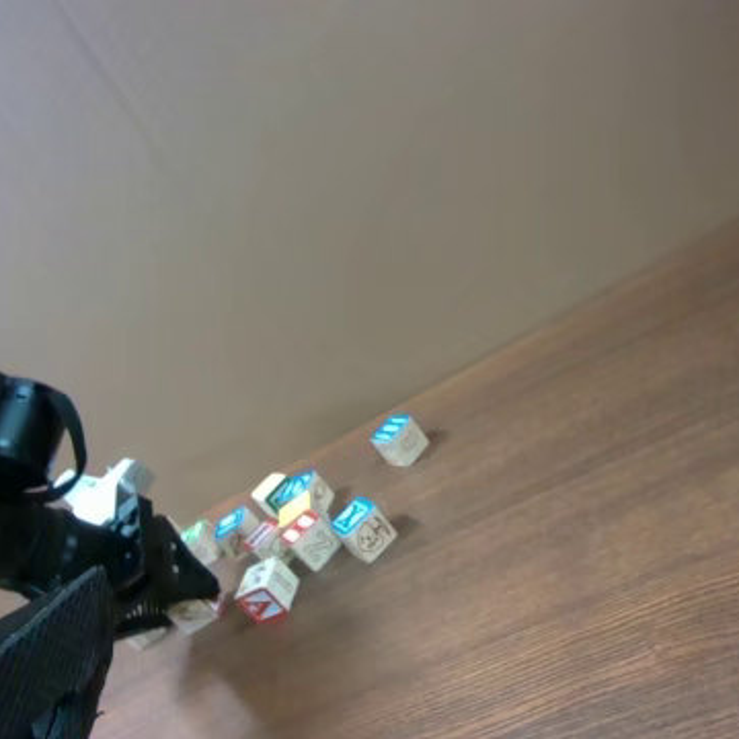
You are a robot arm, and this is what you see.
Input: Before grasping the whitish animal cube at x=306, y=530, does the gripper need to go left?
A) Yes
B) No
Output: A)
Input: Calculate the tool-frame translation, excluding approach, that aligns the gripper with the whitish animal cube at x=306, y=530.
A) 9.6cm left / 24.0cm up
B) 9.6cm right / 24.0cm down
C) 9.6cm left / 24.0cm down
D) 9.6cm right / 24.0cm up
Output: C)
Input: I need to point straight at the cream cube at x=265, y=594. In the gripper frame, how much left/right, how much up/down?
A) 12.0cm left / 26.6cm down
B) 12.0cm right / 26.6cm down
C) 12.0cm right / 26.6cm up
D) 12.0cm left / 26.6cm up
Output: A)
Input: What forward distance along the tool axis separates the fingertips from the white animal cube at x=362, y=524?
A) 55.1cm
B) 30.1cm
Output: B)
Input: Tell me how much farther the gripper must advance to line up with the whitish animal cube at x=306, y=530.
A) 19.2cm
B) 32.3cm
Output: B)
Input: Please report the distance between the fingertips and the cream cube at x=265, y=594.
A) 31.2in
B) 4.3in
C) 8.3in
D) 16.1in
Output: D)
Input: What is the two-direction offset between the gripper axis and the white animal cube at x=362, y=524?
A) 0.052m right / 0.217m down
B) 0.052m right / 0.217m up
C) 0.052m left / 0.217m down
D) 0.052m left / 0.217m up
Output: C)
